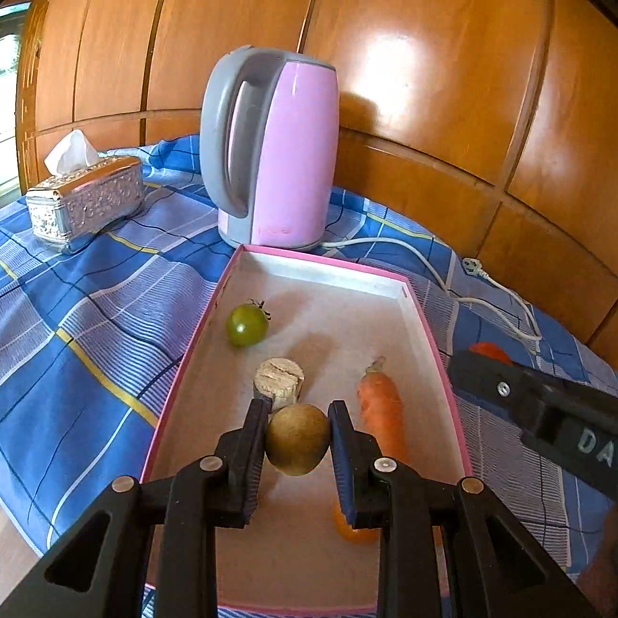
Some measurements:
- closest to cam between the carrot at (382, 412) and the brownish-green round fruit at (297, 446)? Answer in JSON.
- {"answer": "brownish-green round fruit"}
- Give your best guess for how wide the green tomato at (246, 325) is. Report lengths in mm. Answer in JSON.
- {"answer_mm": 35}
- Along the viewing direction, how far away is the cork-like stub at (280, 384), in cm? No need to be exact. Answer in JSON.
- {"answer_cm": 18}
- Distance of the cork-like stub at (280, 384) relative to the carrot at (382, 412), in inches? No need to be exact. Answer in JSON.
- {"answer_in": 3}
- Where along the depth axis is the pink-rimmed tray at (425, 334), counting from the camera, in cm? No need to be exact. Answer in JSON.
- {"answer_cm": 24}
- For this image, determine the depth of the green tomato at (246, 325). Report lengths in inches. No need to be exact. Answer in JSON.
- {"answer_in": 8}
